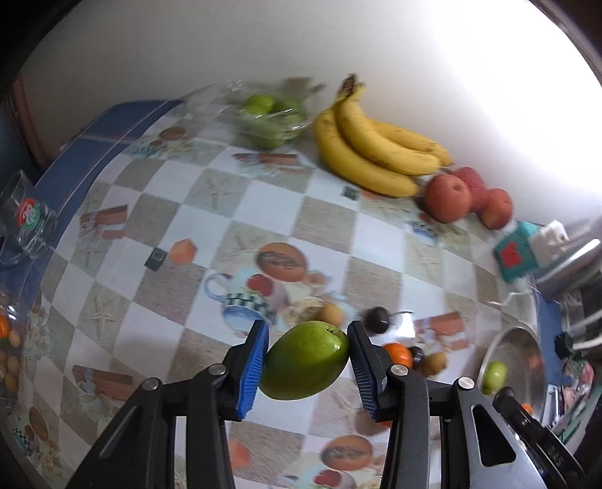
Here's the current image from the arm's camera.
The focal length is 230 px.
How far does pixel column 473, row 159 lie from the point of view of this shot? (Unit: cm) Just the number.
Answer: 31.9
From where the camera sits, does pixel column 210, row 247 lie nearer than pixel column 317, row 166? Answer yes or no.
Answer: Yes.
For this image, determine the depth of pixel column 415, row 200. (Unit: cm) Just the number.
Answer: 31.6
